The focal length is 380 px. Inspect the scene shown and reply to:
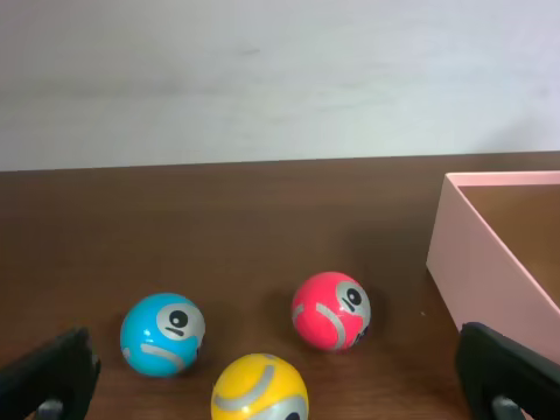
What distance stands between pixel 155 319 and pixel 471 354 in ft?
0.695

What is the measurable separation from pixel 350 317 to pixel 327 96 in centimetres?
39.5

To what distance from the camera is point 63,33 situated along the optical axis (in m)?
0.525

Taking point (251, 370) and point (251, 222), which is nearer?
point (251, 370)

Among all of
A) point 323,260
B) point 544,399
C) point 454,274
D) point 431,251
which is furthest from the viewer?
point 323,260

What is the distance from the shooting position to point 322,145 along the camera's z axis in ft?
2.009

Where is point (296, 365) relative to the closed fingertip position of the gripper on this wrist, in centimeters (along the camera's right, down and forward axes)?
(1.4, 8.5, 19.4)

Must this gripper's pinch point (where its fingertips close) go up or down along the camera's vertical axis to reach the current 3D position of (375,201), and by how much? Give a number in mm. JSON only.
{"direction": "up", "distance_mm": 46}

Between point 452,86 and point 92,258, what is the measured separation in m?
0.544

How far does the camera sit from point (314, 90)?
0.568 meters

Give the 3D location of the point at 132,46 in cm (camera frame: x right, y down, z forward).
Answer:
(-20.9, -23.3, 53.5)

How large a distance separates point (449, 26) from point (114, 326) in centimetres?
55.9

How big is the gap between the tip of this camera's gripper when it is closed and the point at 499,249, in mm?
199

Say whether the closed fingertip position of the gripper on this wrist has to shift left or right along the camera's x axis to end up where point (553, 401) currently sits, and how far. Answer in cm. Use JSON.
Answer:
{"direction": "right", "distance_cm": 4.7}

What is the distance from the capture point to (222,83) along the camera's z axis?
0.562 meters

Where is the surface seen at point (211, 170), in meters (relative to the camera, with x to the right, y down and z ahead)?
(-0.108, -0.062, 0.601)

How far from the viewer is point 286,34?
53.0 cm

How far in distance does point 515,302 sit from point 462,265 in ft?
0.237

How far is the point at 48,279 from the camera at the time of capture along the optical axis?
1.264ft

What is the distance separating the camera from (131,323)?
0.836 feet

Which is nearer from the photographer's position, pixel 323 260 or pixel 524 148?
pixel 323 260

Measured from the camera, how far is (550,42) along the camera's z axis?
0.538 metres

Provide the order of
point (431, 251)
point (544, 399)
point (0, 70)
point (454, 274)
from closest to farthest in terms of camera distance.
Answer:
point (544, 399) → point (454, 274) → point (431, 251) → point (0, 70)

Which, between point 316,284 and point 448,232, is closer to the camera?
point 316,284

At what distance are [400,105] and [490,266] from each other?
0.391m

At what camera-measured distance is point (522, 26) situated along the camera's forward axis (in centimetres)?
52.6

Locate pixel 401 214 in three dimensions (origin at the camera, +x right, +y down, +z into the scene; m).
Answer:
(0.152, 0.005, 0.471)
